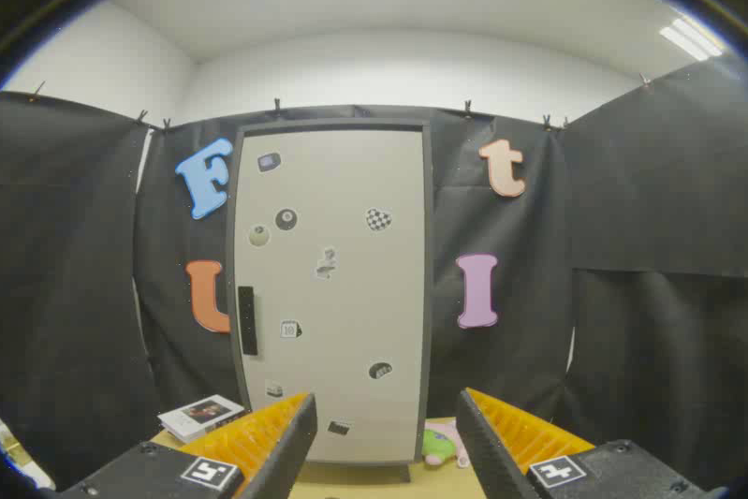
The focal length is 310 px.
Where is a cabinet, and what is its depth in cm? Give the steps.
Pixel: (330, 298)
Edge pixels: (234, 296), (426, 296)
Span in the image = 426 − 234 = 192 px
True span ≈ 36.8 cm
Distance = focal length × true span ÷ span in the image = 310 × 36.8 ÷ 192 = 59.4 cm
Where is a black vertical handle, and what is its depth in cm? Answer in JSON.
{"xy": [247, 320], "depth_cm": 55.1}
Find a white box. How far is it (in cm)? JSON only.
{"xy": [201, 417], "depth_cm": 72.3}
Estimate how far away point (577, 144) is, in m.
1.062
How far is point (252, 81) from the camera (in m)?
1.164
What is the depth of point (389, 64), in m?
1.177
